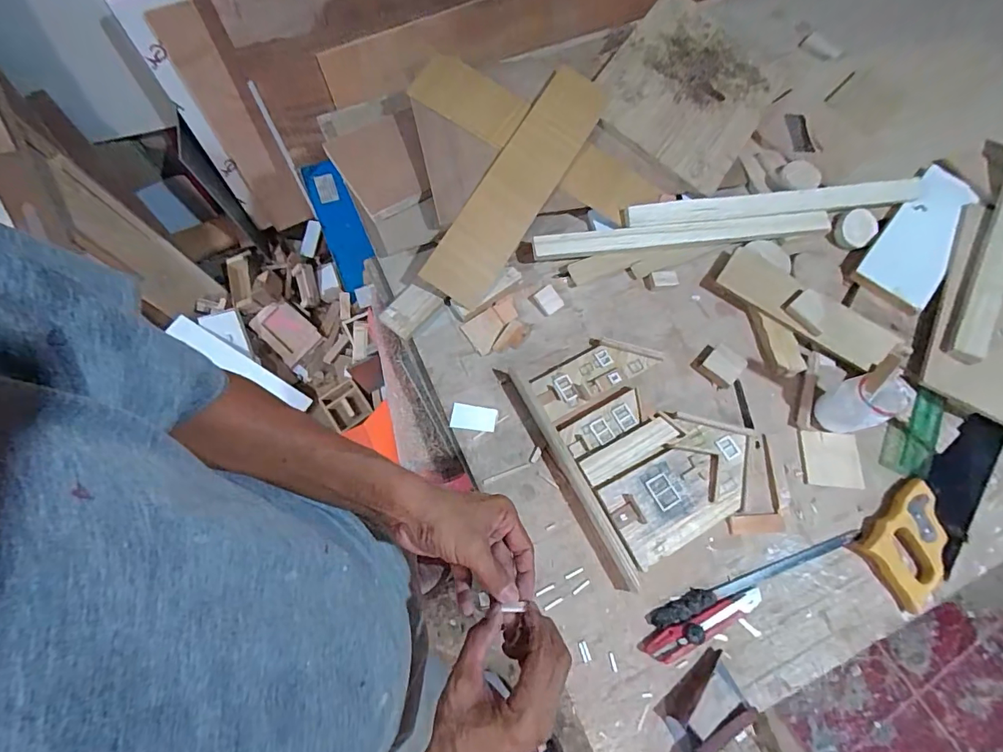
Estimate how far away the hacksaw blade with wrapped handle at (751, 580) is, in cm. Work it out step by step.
Edges: (652, 626), (851, 530)
Real size ~ 29.0 cm
Apparent size = sqrt((851 - 652)**2 + (626 - 530)**2) = 221 px
Focal length ~ 460 px
Depth = focal length * real size / apparent size = 460 * 29.0 / 221 = 60.4 cm
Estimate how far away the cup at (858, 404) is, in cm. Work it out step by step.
Edges: (813, 417), (912, 388)
Real size ~ 14.2 cm
Apparent size = sqrt((912 - 813)**2 + (417 - 388)**2) = 103 px
Depth = focal length * real size / apparent size = 460 * 14.2 / 103 = 63.4 cm
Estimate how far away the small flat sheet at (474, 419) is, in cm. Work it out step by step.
Edges: (450, 415), (496, 423)
Real size ~ 6.8 cm
Apparent size = sqrt((496 - 450)**2 + (423 - 415)**2) = 47 px
Depth = focal length * real size / apparent size = 460 * 6.8 / 47 = 66.6 cm
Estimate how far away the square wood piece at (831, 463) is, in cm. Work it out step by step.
Edges: (800, 460), (860, 460)
Real size ~ 8.5 cm
Apparent size = 860 - 800 = 60 px
Depth = focal length * real size / apparent size = 460 * 8.5 / 60 = 65.2 cm
